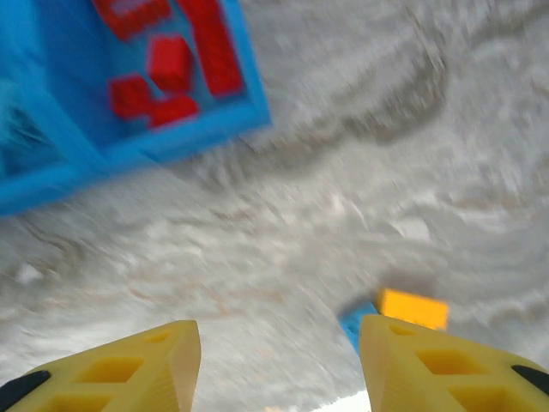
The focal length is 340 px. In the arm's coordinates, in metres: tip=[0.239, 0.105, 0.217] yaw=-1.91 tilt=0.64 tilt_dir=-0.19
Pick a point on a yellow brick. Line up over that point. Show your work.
Yellow brick: pixel (413, 307)
Going straight down, the gripper lands at: (304, 290)
Gap right in the image: about 0.085 m
Gap up in the image: about -0.011 m
Image right, in the arm's axes = (cos(yaw), sin(yaw)) = (cos(-1.91), sin(-1.91)) = (-0.333, -0.943)
Image up, in the arm's axes = (-sin(yaw), cos(yaw)) = (0.943, -0.333)
Move = gap right * image right + gap up * image up = 0.085 * (-0.333, -0.943) + (-0.011) * (0.943, -0.333) = (-0.039, -0.076) m
New position = tip + move = (0.239, 0.105) + (-0.039, -0.076) = (0.200, 0.029) m
Length of the move = sqrt((-0.039)^2 + (-0.076)^2) = 0.085 m
Lined up before the move (within 0.02 m)? 0.085 >= 0.02, so no
